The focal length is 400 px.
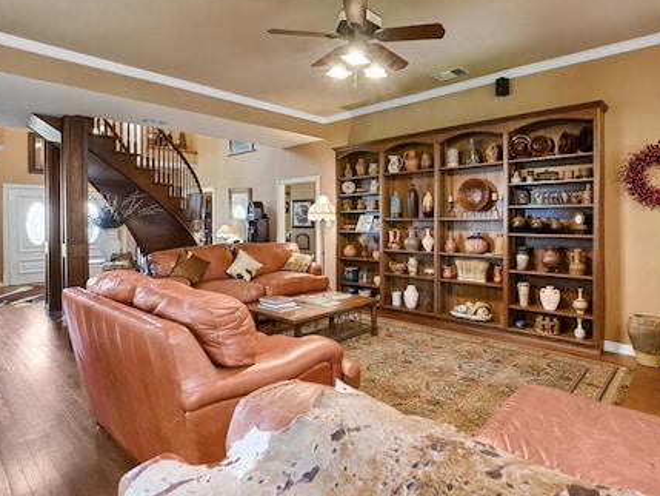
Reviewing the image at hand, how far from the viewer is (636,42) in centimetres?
326

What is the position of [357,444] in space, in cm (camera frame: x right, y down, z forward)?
(6, 36, 76)

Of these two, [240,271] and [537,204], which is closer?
[537,204]

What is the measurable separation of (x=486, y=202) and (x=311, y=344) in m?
3.10

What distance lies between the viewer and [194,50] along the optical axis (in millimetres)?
4044

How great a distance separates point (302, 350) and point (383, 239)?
3.40m

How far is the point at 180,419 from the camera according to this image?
71.6 inches

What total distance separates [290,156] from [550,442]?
6.55m

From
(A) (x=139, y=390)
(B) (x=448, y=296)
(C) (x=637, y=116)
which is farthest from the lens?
(B) (x=448, y=296)

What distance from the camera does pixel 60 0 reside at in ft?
10.6

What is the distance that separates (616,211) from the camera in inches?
138

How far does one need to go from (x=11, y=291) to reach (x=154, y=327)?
26.6ft

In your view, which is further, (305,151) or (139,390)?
(305,151)

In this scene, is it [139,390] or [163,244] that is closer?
[139,390]

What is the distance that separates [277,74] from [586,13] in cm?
320

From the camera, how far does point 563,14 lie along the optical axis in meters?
2.93

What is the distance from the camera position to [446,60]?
400cm

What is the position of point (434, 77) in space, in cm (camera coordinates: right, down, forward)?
(126, -202, 450)

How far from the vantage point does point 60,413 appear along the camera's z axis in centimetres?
308

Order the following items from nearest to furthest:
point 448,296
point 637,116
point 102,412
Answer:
point 102,412, point 637,116, point 448,296

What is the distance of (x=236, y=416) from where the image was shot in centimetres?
114

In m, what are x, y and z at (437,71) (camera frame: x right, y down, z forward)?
(1.24, -2.01, 4.31)

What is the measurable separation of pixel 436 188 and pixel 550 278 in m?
1.65
